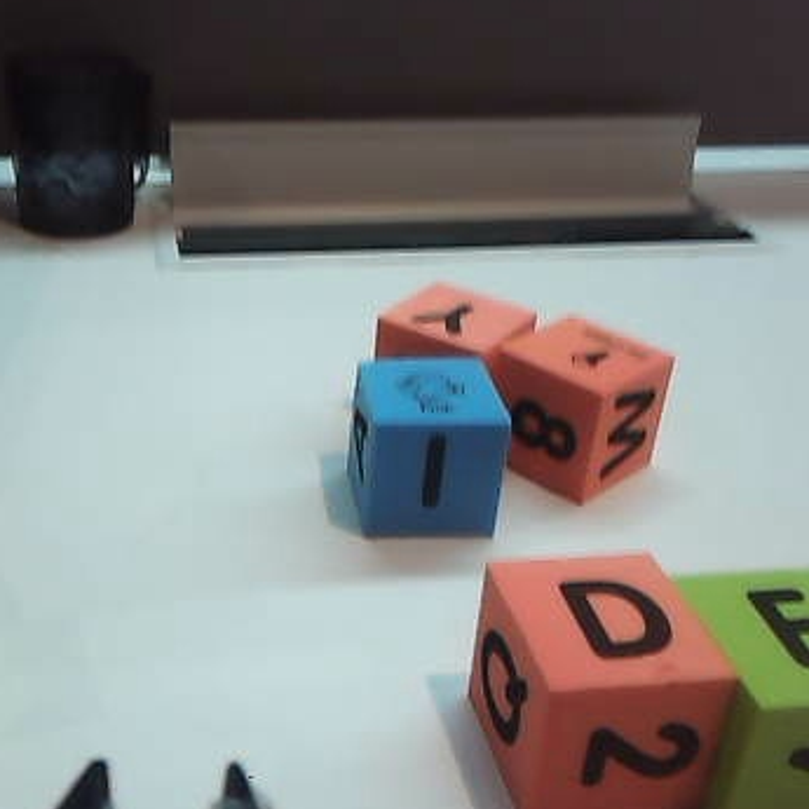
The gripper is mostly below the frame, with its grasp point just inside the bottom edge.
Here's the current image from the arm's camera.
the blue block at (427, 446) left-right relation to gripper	Right
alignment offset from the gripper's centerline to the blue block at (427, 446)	Right by 6.4 cm; down by 12.8 cm
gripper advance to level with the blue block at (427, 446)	25.9 cm
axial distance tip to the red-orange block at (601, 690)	13.2 cm
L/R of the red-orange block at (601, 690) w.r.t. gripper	Right
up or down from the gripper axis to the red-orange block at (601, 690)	Down
